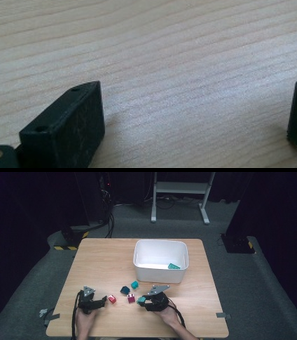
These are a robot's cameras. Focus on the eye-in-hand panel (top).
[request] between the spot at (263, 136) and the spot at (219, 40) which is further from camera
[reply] The spot at (219, 40)
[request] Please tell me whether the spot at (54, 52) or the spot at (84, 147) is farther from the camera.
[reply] The spot at (54, 52)
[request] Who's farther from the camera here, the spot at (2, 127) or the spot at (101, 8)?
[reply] The spot at (101, 8)
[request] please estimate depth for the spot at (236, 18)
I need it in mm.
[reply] 129 mm
